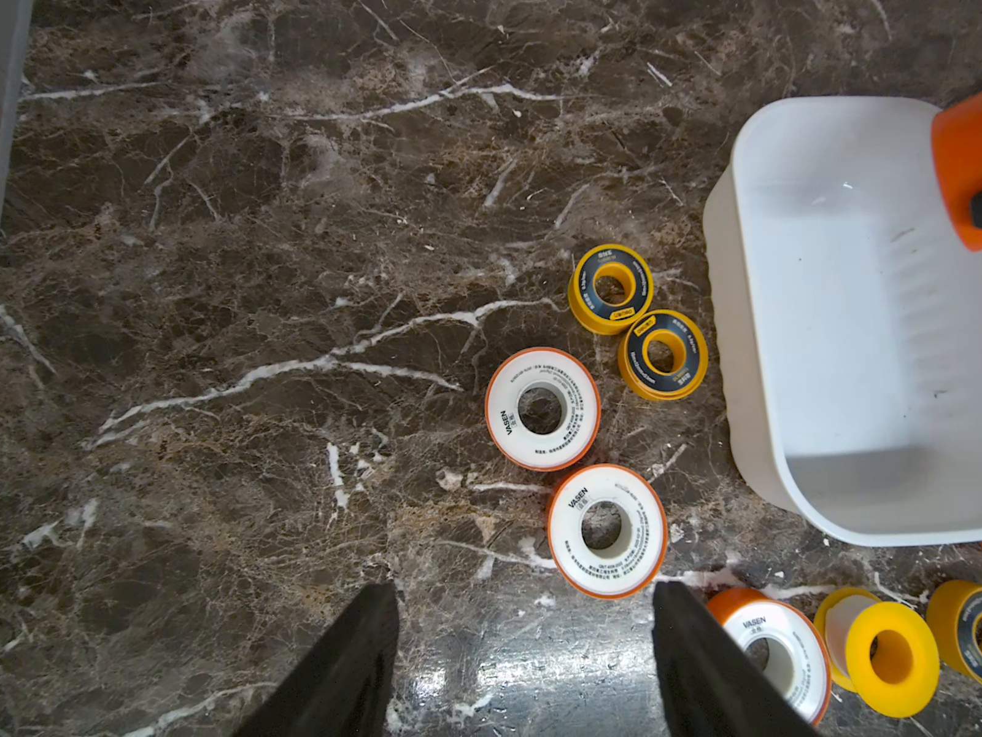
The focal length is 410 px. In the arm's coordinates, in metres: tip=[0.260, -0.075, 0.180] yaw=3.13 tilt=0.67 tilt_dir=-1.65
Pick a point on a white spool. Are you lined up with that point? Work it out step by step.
White spool: at (548, 370)
Going straight down, the gripper lands at: (508, 510)
Gap right in the picture ≈ 0.025 m
Gap up in the picture ≈ 0.081 m
Picture right, in the arm's axes = (cos(yaw), sin(yaw)) = (cos(3.13), sin(3.13)) = (-1.000, 0.012)
Picture up, in the arm's axes = (-sin(yaw), cos(yaw)) = (-0.012, -1.000)
Move = gap right * picture right + gap up * picture up = 0.025 * (-1.000, 0.012) + 0.081 * (-0.012, -1.000) = (-0.026, -0.081) m
New position = tip + move = (0.260, -0.075) + (-0.026, -0.081) = (0.234, -0.156) m
Distance to move = sqrt((-0.026)^2 + (-0.081)^2) = 0.085 m
Lined up (within 0.02 m)? 0.085 >= 0.02, so no
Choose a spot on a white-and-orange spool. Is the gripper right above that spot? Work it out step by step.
White-and-orange spool: at (753, 618)
Going straight down, the gripper lands at: (508, 510)
Gap right in the picture ≈ 0.144 m
Gap up in the picture ≈ -0.055 m
Picture right, in the arm's axes = (cos(yaw), sin(yaw)) = (cos(3.13), sin(3.13)) = (-1.000, 0.012)
Picture up, in the arm's axes = (-sin(yaw), cos(yaw)) = (-0.012, -1.000)
Move = gap right * picture right + gap up * picture up = 0.144 * (-1.000, 0.012) + (-0.055) * (-0.012, -1.000) = (-0.143, 0.057) m
New position = tip + move = (0.260, -0.075) + (-0.143, 0.057) = (0.117, -0.018) m
Distance to move = sqrt((-0.143)^2 + 0.057^2) = 0.154 m
Lined up (within 0.02 m)? 0.154 >= 0.02, so no
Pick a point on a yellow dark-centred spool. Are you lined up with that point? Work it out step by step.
Yellow dark-centred spool: at (610, 259)
Going straight down, the gripper lands at: (508, 510)
Gap right in the picture ≈ 0.069 m
Gap up in the picture ≈ 0.154 m
Picture right, in the arm's axes = (cos(yaw), sin(yaw)) = (cos(3.13), sin(3.13)) = (-1.000, 0.012)
Picture up, in the arm's axes = (-sin(yaw), cos(yaw)) = (-0.012, -1.000)
Move = gap right * picture right + gap up * picture up = 0.069 * (-1.000, 0.012) + 0.154 * (-0.012, -1.000) = (-0.071, -0.153) m
New position = tip + move = (0.260, -0.075) + (-0.071, -0.153) = (0.189, -0.228) m
Distance to move = sqrt((-0.071)^2 + (-0.153)^2) = 0.169 m
Lined up (within 0.02 m)? 0.169 >= 0.02, so no
